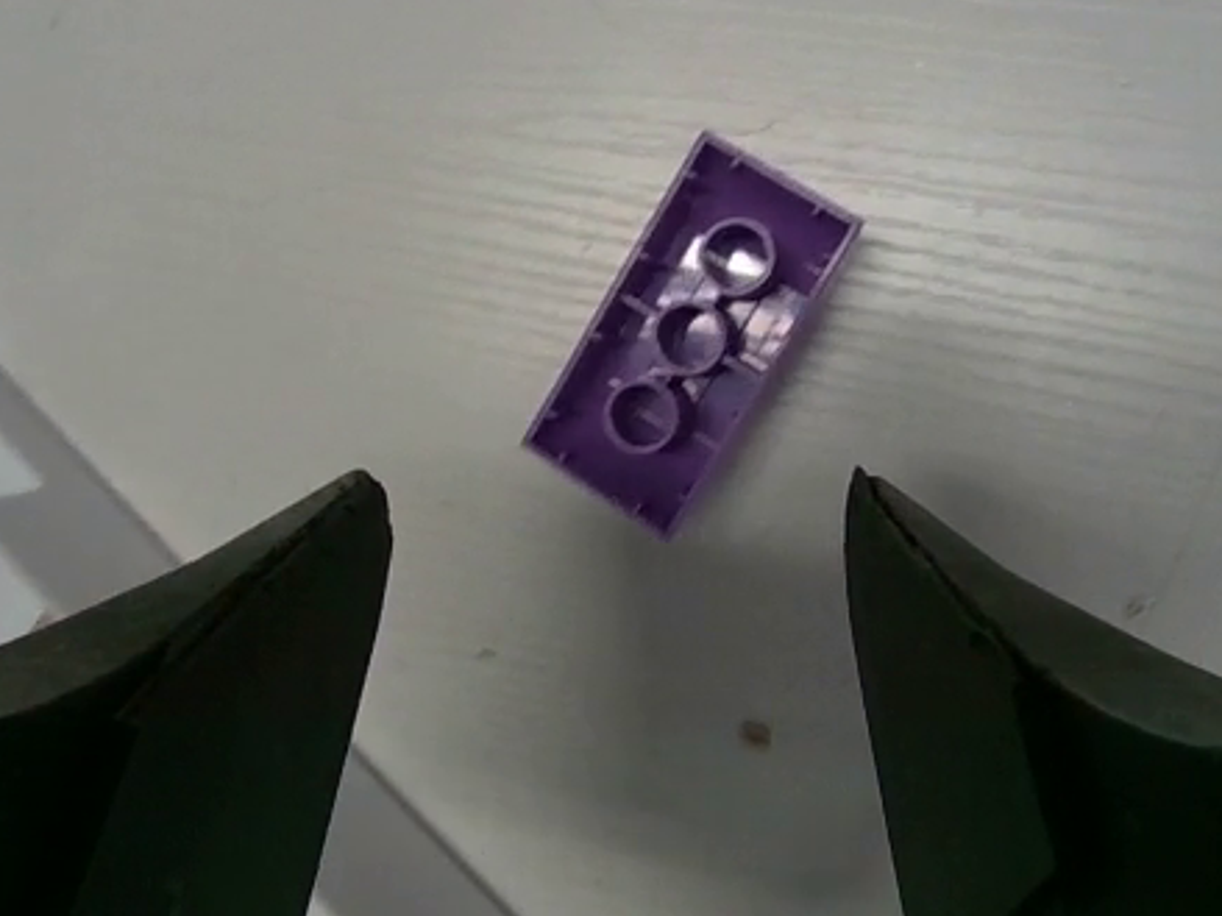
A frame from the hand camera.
How wide do my fingers need to spread to hold the small purple brick (inches)? Leave out the unit. -> 1.3
Longest visible extent of the small purple brick (inches)? Leave out the unit. -> 2.5
